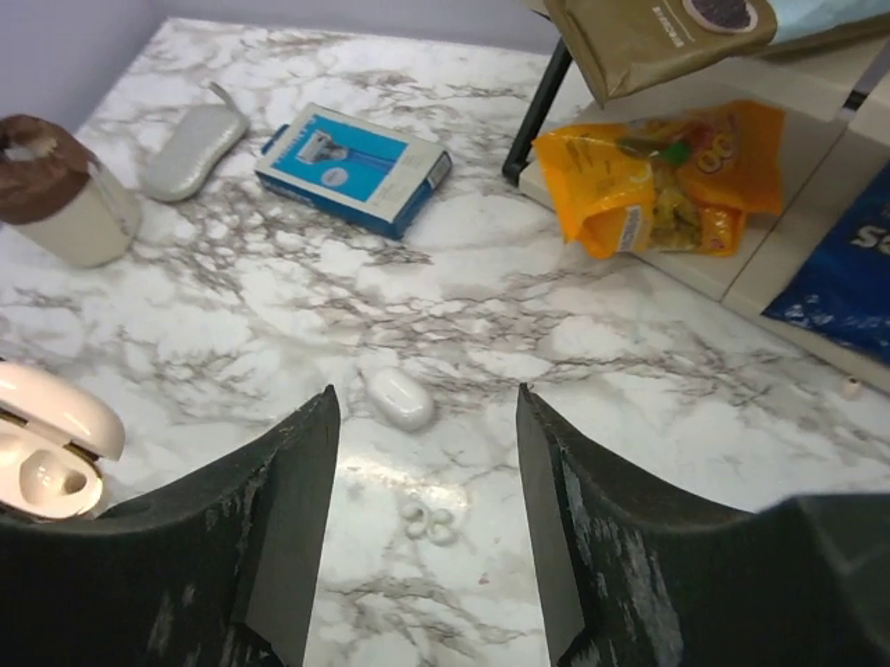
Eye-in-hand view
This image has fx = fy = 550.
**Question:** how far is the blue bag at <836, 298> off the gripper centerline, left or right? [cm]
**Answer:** Right: 31.8 cm

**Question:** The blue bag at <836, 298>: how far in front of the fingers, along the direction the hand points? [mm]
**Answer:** 218 mm

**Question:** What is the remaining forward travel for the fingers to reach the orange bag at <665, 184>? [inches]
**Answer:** 11.8 in

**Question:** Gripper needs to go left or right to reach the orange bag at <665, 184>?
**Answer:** Right

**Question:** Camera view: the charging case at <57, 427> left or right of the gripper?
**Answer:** Left

